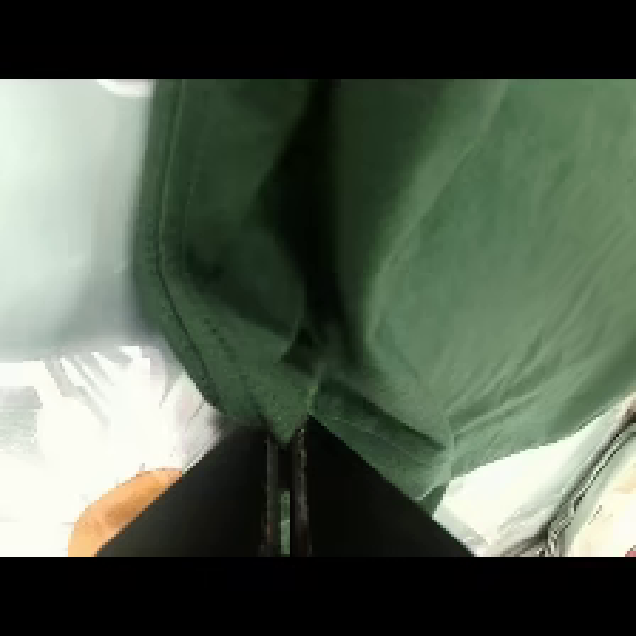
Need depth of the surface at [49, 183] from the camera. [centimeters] 12.2 centimeters
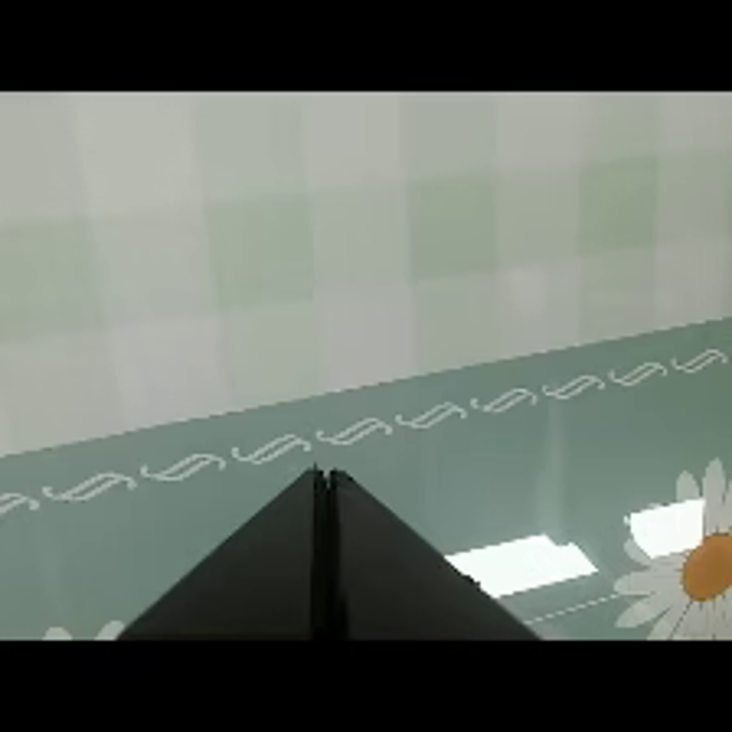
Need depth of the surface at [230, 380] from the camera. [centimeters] 30.0 centimeters
